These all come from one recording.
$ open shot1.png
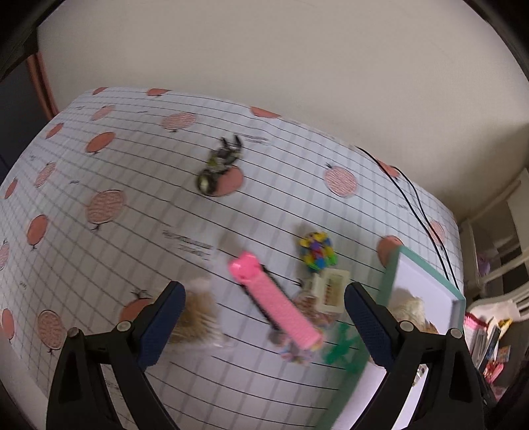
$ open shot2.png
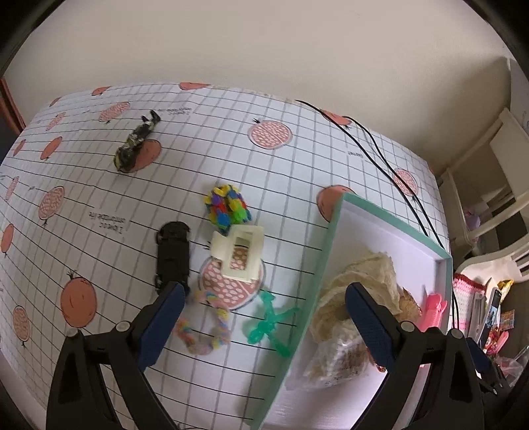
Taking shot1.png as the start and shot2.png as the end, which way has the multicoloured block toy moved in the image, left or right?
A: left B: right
A
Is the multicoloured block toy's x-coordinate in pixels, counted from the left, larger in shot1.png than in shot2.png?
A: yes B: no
A
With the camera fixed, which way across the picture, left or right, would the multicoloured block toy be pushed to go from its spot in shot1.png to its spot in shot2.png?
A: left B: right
A
